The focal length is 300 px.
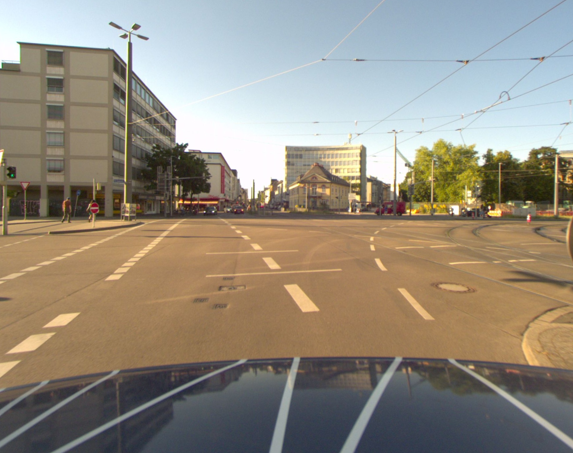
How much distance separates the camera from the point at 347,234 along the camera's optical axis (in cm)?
1653

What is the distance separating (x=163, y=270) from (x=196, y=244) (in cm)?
465

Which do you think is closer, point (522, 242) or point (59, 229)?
point (522, 242)

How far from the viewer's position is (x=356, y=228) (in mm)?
20417

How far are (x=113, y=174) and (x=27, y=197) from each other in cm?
1058

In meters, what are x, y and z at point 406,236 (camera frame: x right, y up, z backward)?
(6.38, -0.50, -15.66)

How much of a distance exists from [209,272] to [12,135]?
40.9m

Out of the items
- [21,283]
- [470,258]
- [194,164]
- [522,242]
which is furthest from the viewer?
[194,164]

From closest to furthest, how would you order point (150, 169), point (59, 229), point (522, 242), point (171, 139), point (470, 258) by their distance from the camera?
1. point (470, 258)
2. point (522, 242)
3. point (59, 229)
4. point (150, 169)
5. point (171, 139)

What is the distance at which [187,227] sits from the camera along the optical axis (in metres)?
19.6

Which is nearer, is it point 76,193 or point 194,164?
point 76,193

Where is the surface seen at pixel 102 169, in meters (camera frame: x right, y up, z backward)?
(-21.23, 6.66, -35.54)

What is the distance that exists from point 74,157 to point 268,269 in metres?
37.3

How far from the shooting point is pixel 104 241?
13350 millimetres

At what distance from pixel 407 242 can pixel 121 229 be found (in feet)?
50.7

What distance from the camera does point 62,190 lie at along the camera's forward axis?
1489 inches

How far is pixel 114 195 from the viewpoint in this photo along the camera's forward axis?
3920 centimetres

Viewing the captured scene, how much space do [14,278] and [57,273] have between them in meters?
0.77

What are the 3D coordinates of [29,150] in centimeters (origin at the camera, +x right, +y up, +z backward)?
(-2886, 861, -3464)

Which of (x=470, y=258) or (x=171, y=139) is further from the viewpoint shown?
(x=171, y=139)

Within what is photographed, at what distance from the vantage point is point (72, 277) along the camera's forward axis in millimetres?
7191

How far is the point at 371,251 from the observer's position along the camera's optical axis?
10604mm

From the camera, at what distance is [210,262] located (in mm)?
8749
